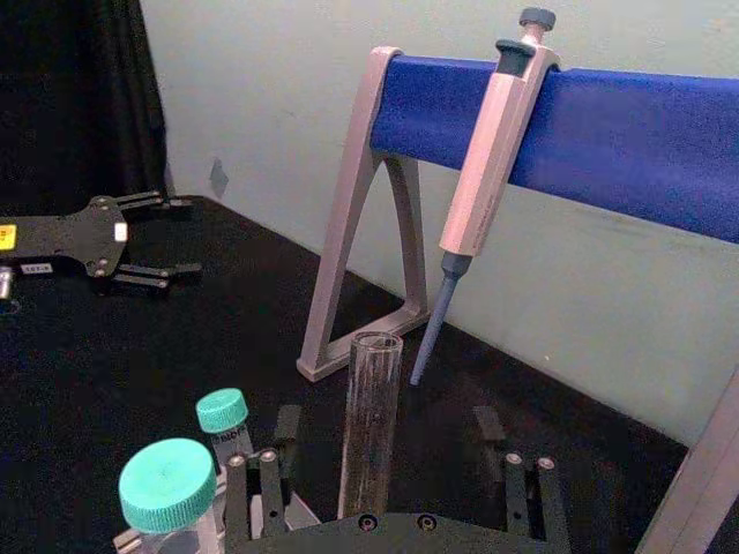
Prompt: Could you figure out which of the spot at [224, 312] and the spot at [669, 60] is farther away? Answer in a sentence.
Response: I think the spot at [224, 312].

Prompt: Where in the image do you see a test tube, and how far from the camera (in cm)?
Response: [372, 417], 15.5 centimetres

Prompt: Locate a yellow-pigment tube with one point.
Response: This photo doesn't show any yellow-pigment tube.

